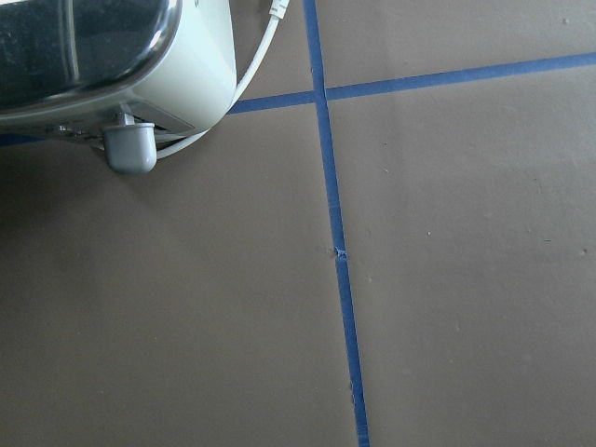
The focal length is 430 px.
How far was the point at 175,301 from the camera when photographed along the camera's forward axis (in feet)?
1.216

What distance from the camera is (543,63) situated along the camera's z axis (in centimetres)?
35.1

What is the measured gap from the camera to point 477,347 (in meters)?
0.368

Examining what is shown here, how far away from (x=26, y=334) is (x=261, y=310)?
0.673ft

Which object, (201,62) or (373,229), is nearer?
(201,62)

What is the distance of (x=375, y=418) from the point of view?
37.4 centimetres

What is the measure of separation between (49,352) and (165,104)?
26.7cm

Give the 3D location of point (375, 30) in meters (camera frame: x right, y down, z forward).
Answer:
(0.063, -0.159, 0.352)

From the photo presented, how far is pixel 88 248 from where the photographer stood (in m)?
0.369

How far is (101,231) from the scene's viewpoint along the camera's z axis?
36.7cm

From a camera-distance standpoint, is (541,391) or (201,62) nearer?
(201,62)

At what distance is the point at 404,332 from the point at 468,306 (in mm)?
58

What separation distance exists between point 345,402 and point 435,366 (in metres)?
0.083

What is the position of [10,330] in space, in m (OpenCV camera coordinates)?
(-0.250, 0.090, 0.374)

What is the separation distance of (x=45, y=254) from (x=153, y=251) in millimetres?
93

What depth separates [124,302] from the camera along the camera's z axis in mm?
371

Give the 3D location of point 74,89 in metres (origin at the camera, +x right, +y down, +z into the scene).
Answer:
(-0.096, -0.058, 0.184)

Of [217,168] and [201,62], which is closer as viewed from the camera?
[201,62]

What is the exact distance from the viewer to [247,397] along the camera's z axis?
0.374 meters

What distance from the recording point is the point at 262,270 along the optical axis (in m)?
0.368

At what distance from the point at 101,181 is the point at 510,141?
1.123ft
